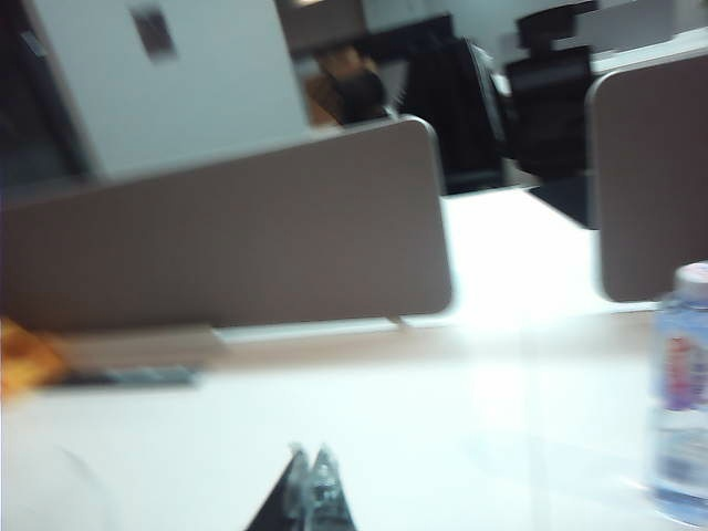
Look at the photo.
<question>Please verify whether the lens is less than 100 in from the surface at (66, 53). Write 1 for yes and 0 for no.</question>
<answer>1</answer>
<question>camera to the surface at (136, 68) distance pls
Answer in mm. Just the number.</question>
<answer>2168</answer>
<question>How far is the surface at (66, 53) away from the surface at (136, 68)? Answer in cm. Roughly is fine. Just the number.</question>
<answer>26</answer>
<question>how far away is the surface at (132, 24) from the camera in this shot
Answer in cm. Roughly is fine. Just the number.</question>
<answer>211</answer>
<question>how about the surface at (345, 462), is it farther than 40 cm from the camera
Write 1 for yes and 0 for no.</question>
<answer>1</answer>
